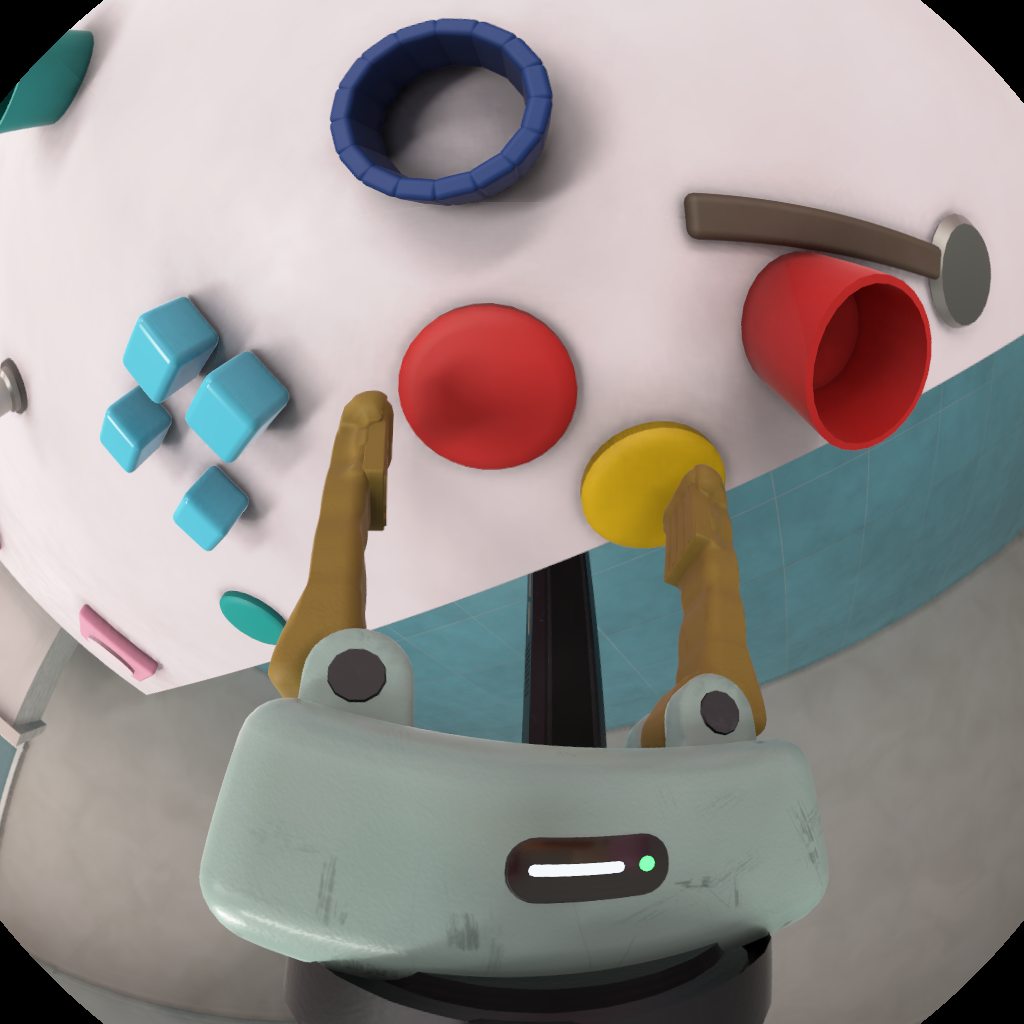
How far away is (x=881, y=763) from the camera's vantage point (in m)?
1.308

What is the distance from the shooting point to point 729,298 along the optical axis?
0.398 feet

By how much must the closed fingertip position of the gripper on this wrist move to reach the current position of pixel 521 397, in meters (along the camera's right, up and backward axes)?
(-0.006, 0.026, -0.013)

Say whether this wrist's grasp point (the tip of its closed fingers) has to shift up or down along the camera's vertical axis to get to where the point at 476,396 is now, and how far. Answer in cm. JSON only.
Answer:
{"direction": "up", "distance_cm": 2.6}

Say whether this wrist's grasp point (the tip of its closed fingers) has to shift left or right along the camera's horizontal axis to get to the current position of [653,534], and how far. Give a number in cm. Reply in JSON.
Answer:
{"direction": "right", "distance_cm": 6.2}

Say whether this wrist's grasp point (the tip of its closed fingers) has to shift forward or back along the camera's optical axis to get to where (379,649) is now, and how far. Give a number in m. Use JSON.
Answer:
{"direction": "back", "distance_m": 0.076}

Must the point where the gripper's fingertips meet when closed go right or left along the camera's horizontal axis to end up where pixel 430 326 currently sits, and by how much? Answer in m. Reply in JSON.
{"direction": "left", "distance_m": 0.040}

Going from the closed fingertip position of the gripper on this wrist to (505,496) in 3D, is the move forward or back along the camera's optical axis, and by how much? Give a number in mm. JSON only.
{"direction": "forward", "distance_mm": 57}

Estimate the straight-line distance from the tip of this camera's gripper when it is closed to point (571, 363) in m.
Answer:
0.040

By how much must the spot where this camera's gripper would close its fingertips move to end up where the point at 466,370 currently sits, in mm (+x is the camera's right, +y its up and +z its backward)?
(-27, 35, -7)

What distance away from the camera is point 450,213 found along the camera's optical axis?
11.0 cm

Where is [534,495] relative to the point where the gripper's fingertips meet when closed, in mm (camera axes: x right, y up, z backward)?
(1, -10, -55)

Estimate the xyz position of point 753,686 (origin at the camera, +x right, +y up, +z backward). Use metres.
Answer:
(0.052, -0.037, -0.068)

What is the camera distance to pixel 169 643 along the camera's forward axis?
0.387 meters

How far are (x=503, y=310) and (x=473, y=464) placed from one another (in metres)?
0.067

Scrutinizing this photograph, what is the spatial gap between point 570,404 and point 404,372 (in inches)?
2.60

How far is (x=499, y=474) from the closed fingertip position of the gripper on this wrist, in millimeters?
51

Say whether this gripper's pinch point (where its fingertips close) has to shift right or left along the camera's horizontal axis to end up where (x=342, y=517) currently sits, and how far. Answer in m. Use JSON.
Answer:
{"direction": "left", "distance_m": 0.047}

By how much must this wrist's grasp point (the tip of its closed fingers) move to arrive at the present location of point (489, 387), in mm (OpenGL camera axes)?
(-18, 29, -11)
